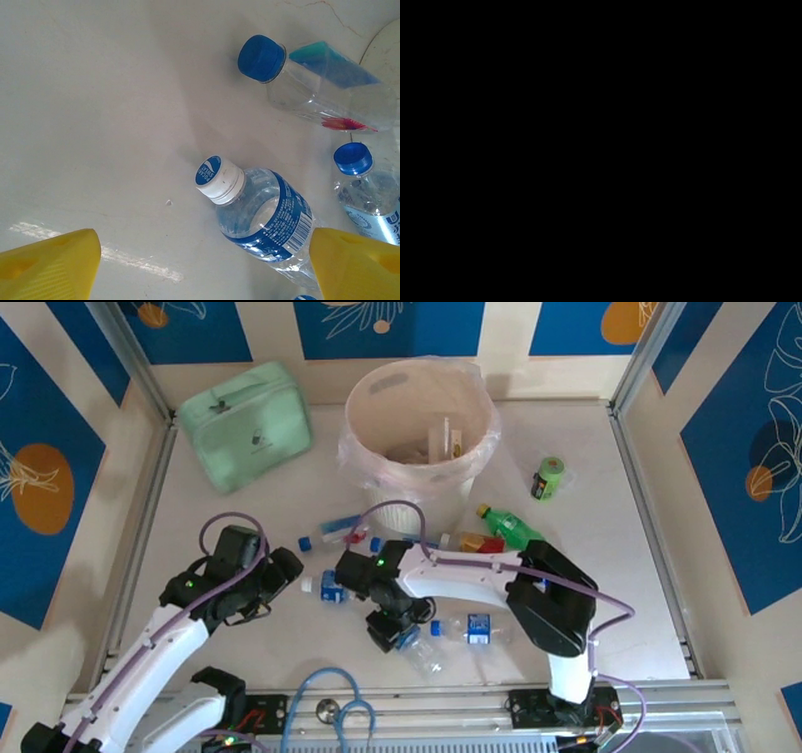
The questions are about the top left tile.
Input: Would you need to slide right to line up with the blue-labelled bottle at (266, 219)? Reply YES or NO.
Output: YES
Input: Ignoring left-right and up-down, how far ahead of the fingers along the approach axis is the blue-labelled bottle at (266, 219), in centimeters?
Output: about 6 cm
